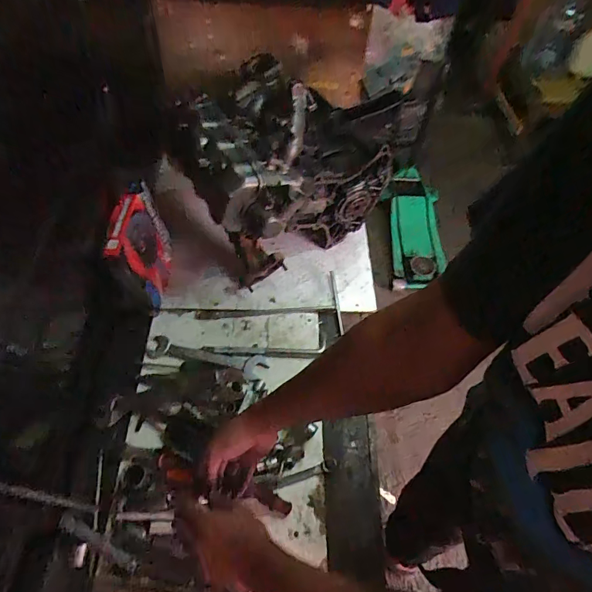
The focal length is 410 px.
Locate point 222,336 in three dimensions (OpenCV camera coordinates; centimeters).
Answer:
(-15.9, 8.8, 89.3)

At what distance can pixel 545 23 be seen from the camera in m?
1.93

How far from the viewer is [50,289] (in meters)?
0.79

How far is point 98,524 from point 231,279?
0.54 metres

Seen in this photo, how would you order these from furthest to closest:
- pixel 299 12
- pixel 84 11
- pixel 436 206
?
1. pixel 436 206
2. pixel 299 12
3. pixel 84 11

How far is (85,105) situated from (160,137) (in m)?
0.15

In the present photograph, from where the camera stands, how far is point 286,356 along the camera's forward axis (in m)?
0.87

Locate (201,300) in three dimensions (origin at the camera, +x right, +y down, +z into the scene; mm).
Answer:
(-213, 11, 938)

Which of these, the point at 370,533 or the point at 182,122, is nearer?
the point at 370,533

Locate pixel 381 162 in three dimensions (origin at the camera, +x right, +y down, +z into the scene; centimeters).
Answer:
(18.4, -28.9, 89.3)

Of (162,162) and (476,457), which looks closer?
(476,457)

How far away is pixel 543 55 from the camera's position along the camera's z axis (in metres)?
2.00

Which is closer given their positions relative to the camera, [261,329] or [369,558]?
[369,558]

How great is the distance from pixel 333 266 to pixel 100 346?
1.792 feet

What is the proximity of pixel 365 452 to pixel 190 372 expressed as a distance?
36.6cm

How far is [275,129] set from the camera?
0.82 m

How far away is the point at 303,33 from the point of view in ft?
3.36

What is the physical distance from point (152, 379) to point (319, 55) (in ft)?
3.25

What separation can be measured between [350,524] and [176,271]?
63.3cm

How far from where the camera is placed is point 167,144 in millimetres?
903

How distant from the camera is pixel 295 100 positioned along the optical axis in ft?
2.64

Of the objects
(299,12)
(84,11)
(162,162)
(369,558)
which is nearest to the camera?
(84,11)

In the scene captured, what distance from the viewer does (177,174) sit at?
1066 millimetres
